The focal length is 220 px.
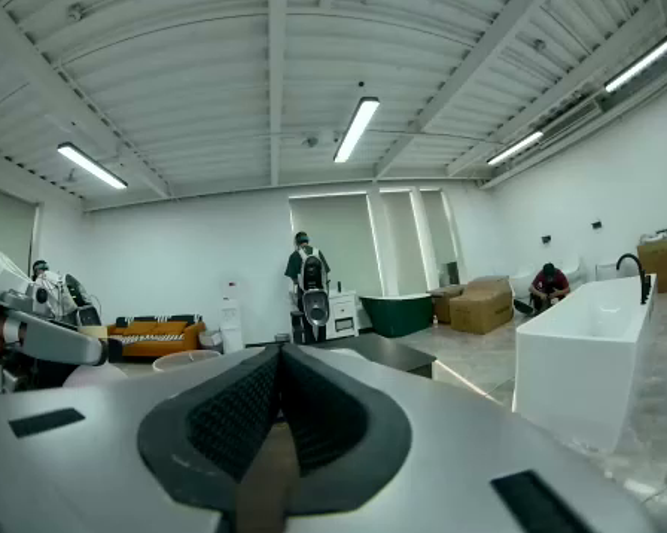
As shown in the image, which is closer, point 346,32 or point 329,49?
point 346,32

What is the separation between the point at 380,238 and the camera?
4309 millimetres

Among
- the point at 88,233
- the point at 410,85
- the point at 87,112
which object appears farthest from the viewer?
the point at 88,233

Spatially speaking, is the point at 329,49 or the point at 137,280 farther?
the point at 137,280

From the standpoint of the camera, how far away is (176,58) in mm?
1050

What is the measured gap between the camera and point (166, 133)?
1.847 meters

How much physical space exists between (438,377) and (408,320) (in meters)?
1.555

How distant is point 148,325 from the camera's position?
2850 mm

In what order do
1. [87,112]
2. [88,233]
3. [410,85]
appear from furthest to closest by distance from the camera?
[88,233] → [410,85] → [87,112]

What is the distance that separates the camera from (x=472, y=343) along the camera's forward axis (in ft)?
8.988

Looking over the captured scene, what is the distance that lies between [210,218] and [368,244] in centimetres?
295.1

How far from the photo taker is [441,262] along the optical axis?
4755mm

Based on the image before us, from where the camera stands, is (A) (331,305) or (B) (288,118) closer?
(B) (288,118)

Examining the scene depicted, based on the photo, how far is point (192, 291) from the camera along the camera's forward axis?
3.301 m

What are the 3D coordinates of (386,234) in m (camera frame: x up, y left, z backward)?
(0.597, -1.020, -4.346)

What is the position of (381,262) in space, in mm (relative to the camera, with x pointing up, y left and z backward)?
(63, -912, -4324)

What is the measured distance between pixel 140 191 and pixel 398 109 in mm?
4335

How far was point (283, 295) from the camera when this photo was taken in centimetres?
372.3

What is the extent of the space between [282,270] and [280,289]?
12.94 inches

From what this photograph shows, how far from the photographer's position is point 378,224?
4330 millimetres

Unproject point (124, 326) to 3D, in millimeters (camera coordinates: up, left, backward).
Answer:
(-1157, 3406, -2749)

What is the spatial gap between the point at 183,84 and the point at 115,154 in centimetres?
128.1

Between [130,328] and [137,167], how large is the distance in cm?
258.7
